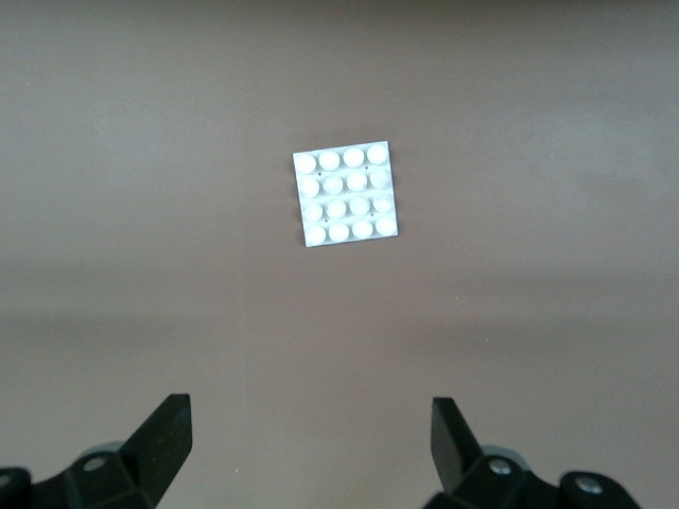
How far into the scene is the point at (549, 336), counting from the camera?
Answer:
About 22.9 inches
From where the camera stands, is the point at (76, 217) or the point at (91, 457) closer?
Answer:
The point at (91, 457)
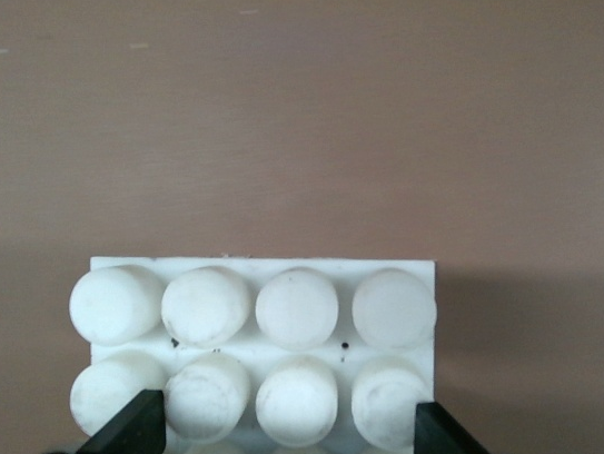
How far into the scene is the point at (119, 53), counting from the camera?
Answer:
About 6.7 inches
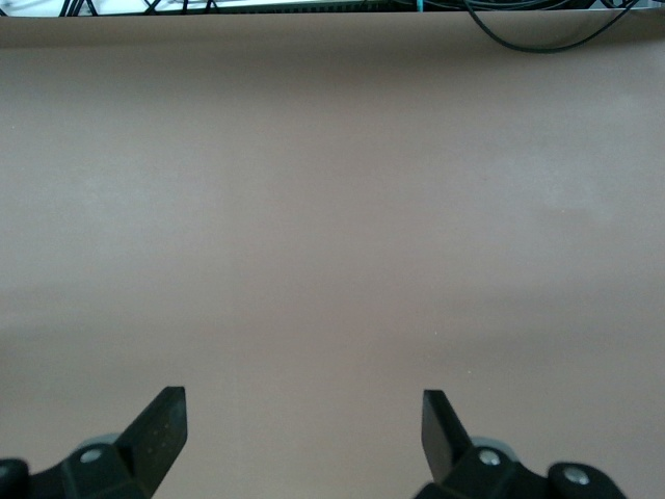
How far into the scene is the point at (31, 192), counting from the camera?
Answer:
About 22.5 inches
